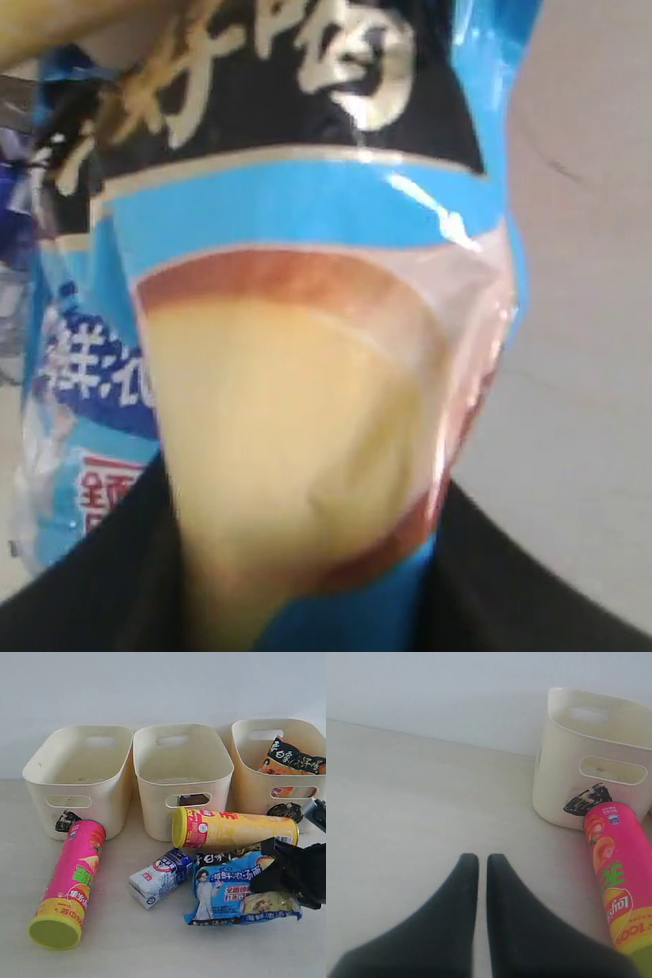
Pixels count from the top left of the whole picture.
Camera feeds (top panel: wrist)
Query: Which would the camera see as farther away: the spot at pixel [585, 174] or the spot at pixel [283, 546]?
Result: the spot at pixel [585, 174]
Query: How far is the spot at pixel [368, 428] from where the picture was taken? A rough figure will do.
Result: 7 cm
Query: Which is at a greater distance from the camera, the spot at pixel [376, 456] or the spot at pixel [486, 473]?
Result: the spot at pixel [486, 473]
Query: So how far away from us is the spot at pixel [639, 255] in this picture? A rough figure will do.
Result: 13 cm
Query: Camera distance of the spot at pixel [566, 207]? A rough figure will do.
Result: 13 cm
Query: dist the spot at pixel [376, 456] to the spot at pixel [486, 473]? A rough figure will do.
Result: 8 cm
